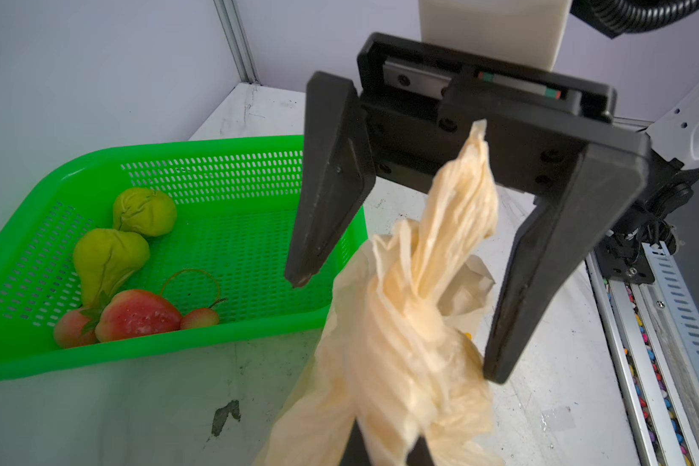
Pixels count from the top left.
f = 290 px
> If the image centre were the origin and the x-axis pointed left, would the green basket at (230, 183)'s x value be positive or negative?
Positive
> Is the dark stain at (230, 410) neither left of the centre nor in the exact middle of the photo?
No
